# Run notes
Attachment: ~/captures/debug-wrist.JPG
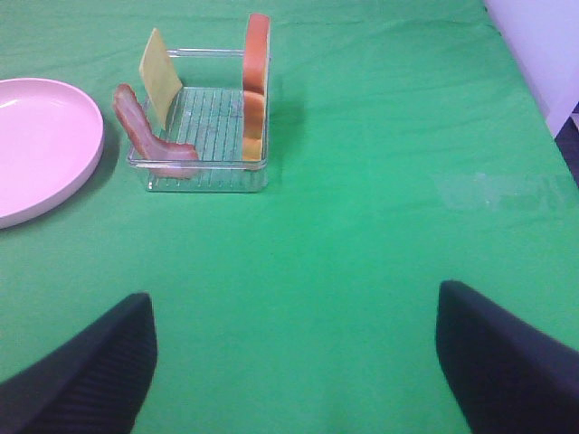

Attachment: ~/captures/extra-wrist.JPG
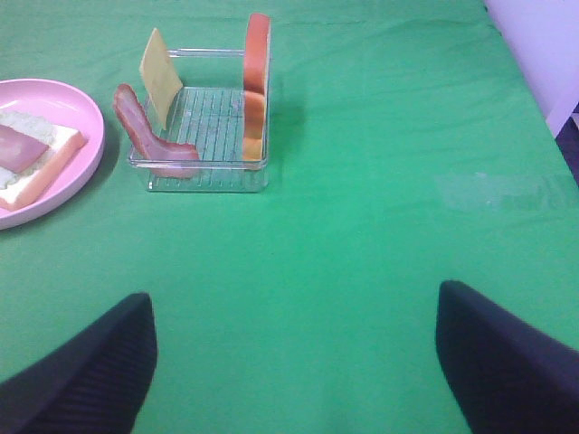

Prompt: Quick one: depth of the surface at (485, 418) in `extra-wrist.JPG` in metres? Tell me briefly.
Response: 0.097 m from the camera.

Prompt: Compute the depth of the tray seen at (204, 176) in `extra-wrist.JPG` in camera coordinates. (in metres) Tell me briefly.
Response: Maybe 0.447 m.

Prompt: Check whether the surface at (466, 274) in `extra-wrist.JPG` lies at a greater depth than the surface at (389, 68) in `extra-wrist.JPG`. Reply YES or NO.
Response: NO

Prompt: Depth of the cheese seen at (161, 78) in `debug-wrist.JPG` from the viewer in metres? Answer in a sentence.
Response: I'd say 0.510 m.

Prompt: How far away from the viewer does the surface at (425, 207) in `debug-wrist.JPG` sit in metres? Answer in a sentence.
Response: It's 0.450 m away.

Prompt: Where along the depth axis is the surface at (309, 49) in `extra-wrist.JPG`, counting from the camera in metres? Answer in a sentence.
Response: Its depth is about 0.623 m.

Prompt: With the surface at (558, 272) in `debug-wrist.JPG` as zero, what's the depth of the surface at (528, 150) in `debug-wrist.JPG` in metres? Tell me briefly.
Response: By about 0.100 m.

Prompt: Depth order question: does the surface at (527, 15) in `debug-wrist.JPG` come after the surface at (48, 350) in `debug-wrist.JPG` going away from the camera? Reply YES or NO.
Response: YES

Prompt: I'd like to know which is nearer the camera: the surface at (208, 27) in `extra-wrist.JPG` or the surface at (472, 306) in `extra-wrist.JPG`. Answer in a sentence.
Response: The surface at (472, 306) in `extra-wrist.JPG` is closest.

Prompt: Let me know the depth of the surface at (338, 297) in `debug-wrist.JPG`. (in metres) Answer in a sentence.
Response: It's roughly 0.384 m from the lens.

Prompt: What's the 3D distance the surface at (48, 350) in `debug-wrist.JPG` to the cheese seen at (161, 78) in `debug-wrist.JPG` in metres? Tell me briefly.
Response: 0.302 m

